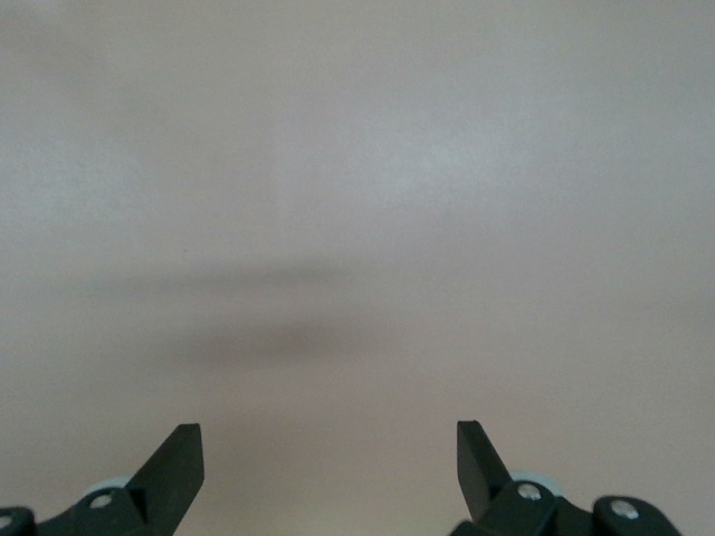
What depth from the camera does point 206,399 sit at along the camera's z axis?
0.618m

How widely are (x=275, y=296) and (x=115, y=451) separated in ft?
1.103

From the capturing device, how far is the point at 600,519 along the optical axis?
0.094m

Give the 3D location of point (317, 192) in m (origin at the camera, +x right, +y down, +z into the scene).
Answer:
(-0.056, -0.102, 0.574)

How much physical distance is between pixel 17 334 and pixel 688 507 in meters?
1.005

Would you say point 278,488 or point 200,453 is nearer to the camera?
point 200,453

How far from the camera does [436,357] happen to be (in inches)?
23.92

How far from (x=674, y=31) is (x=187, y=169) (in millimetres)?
650

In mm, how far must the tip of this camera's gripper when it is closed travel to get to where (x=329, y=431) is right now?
494

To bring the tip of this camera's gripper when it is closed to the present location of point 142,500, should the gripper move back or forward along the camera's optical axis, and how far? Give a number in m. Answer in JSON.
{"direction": "back", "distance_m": 0.050}

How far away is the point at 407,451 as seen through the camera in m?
0.629

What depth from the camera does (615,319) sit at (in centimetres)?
59.9

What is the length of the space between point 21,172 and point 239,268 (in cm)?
31.5

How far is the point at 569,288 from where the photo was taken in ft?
1.944

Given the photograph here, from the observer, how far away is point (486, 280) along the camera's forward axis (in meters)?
0.591

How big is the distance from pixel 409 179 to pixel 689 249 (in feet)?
1.297

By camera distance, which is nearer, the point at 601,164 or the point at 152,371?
the point at 601,164

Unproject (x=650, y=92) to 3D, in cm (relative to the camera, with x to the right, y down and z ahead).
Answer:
(37.7, -23.0, 55.5)

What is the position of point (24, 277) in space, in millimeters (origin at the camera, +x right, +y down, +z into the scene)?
(-463, 11, 590)

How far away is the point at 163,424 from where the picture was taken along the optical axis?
0.623 m

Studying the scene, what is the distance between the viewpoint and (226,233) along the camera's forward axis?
583mm

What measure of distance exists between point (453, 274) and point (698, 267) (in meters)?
0.338

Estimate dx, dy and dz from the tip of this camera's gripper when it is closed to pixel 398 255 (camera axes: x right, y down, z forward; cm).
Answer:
(6.2, -7.9, 42.3)

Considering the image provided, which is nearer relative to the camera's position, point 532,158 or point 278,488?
point 532,158

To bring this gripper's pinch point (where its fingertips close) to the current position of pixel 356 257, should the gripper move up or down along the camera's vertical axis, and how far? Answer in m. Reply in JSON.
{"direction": "up", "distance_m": 0.076}
